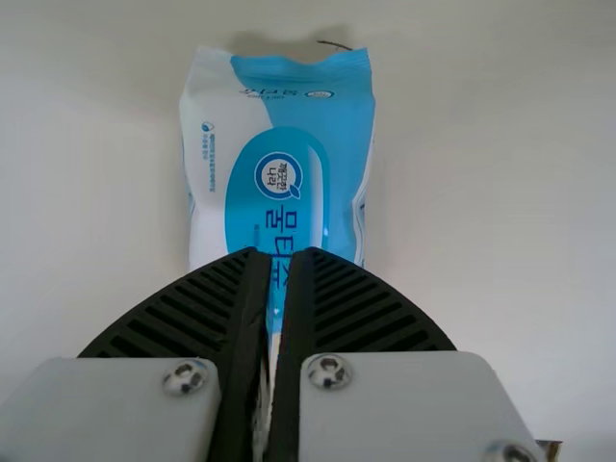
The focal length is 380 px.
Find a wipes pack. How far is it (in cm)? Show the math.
Position in the image: (276, 129)
Edge pixels: (189, 190), (364, 193)
Apparent span = sqrt((364 - 189)**2 + (193 - 190)**2) = 175 px
Physical span ~ 7.5 cm
Depth = focal length * physical span / apparent span = 380 * 7.5 / 175 = 16.3 cm
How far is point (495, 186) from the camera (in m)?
0.209
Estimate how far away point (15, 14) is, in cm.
17.8
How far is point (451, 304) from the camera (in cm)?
22.8
